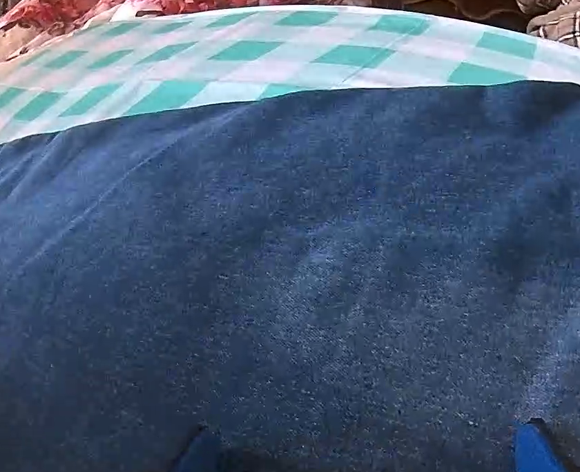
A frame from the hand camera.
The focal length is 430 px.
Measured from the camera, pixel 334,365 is 12 cm away.
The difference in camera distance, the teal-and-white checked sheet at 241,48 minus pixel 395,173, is 22 cm.
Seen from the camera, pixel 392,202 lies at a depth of 16 cm.
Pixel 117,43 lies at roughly 54 cm from the camera.
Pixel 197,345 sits 13 cm from the camera.
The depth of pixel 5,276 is 19 cm.
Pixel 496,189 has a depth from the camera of 15 cm.
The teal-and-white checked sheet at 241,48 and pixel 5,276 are 30 cm apart.
